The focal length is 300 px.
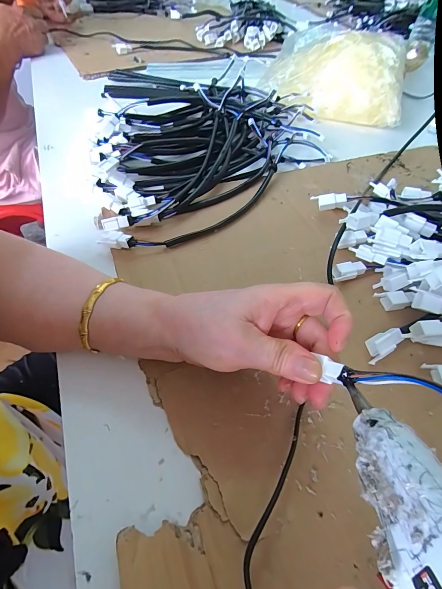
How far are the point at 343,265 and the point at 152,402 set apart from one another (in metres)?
0.22

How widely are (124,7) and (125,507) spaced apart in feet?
4.29

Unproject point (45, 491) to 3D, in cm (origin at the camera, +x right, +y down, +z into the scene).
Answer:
(-11.7, 13.1, 20.2)

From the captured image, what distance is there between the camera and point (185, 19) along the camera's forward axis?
2.840 ft

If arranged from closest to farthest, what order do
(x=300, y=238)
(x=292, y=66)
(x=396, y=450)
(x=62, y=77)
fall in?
(x=396, y=450), (x=300, y=238), (x=292, y=66), (x=62, y=77)

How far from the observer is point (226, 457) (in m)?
0.21

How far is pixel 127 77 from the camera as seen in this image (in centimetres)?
58.0

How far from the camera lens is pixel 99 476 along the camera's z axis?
0.20m

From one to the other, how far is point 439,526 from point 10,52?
90.9 cm

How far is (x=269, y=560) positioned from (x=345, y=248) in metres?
0.28

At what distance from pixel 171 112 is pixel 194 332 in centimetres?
43.0

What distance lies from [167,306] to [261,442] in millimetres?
118

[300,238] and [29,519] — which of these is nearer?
[29,519]

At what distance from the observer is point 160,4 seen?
3.095 feet

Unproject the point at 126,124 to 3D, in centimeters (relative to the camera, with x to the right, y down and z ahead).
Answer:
(-14.0, -25.2, 45.1)

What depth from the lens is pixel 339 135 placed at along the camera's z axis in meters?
0.51

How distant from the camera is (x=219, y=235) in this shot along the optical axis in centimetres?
33.9

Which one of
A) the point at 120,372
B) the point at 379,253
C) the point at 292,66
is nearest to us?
the point at 120,372

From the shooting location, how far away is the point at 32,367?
45.2 centimetres

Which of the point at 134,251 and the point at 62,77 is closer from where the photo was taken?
the point at 134,251

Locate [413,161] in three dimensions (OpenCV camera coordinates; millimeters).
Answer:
(289, -201, 457)

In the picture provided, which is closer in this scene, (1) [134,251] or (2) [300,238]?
(1) [134,251]

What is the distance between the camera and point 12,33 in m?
0.60
